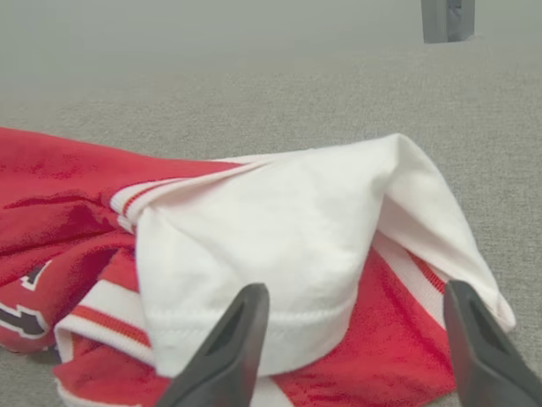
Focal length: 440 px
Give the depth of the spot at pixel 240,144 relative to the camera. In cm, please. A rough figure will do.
29 cm
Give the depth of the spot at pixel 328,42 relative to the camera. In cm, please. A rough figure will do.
67 cm
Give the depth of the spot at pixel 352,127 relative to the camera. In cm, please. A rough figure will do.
27 cm
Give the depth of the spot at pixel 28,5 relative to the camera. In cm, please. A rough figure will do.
79 cm
